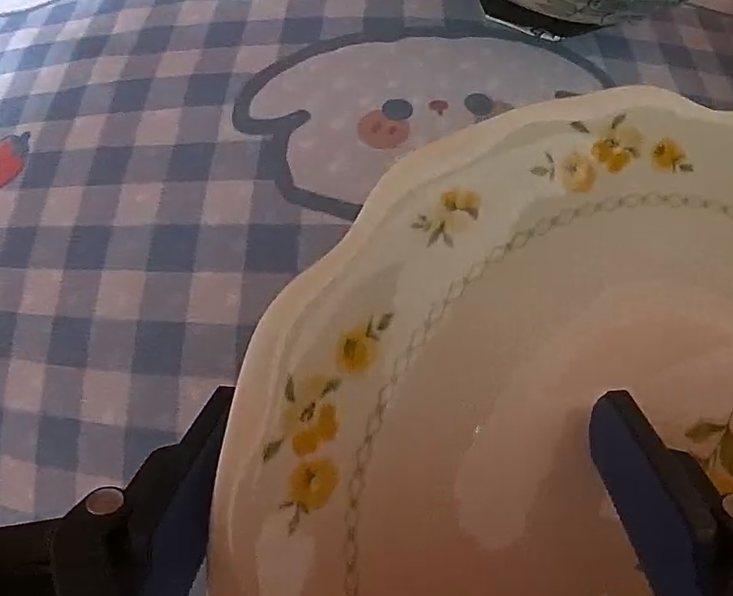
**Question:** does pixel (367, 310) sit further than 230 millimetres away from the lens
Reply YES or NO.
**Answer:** NO

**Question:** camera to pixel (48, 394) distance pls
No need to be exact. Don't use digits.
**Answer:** one hundred twenty-nine millimetres

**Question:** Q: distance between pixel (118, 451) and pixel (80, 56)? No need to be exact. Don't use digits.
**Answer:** one hundred fifty millimetres

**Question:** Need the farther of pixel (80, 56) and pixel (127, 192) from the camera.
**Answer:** pixel (80, 56)

